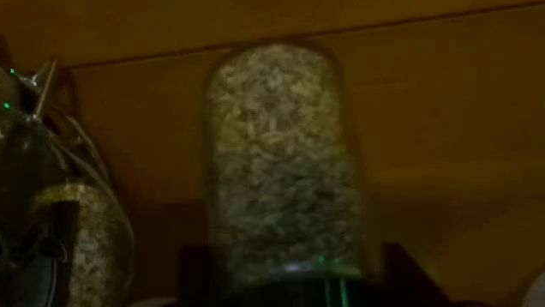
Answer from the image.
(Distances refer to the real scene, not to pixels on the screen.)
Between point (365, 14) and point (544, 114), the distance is 3.3 inches.
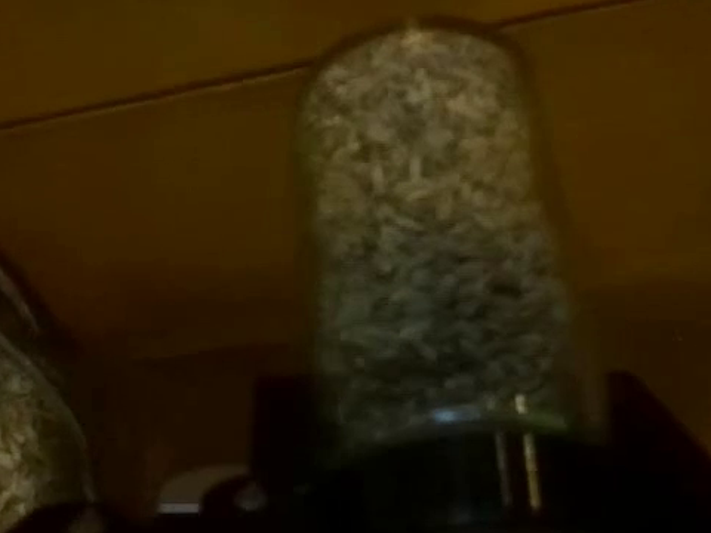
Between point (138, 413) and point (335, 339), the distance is 5.4 inches.
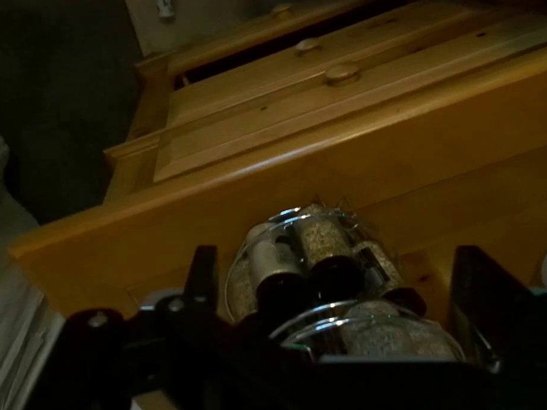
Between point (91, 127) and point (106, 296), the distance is 31.8 inches.
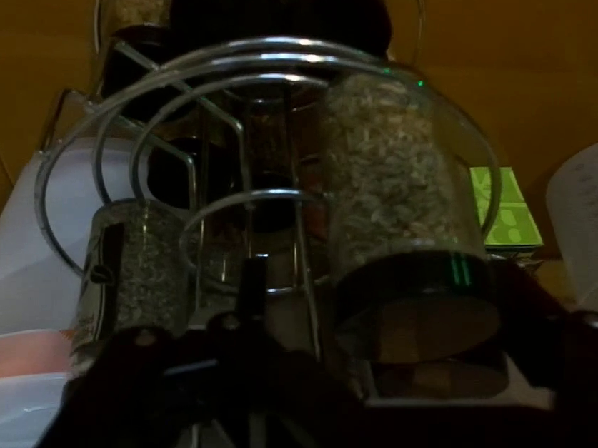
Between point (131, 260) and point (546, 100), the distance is 12.8 inches.
